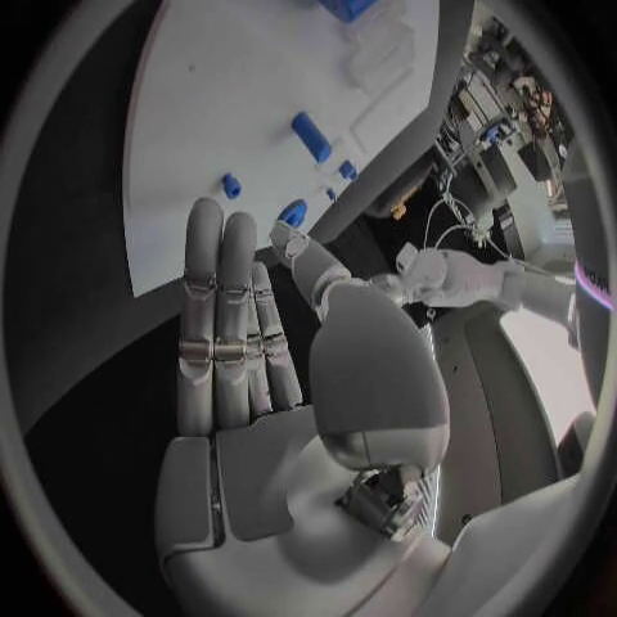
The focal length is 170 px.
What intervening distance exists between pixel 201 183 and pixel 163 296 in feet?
0.473

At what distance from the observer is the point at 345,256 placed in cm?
142.4

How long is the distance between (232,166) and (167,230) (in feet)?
0.233

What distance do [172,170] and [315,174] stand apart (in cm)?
19.0

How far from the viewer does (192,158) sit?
0.085 metres

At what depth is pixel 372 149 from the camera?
24.7 cm

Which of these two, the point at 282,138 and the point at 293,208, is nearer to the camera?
the point at 282,138

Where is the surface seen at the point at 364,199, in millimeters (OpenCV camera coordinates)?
(209, -296, 529)

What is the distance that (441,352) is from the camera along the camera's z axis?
78.53 inches

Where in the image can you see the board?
(257,77)

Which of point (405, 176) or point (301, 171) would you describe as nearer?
point (301, 171)

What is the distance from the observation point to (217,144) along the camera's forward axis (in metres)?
0.092

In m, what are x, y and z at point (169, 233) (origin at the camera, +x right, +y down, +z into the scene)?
(-0.119, -0.052, 0.118)

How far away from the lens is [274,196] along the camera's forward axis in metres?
0.199

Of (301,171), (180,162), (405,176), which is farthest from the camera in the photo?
(405,176)

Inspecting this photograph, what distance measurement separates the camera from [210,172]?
0.350 feet

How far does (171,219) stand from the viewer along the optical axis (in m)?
0.110

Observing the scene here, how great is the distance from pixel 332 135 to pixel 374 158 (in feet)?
0.642
